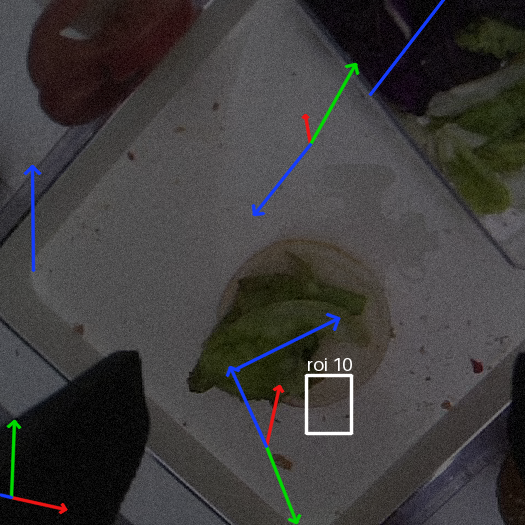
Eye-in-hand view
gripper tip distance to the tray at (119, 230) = 222 mm
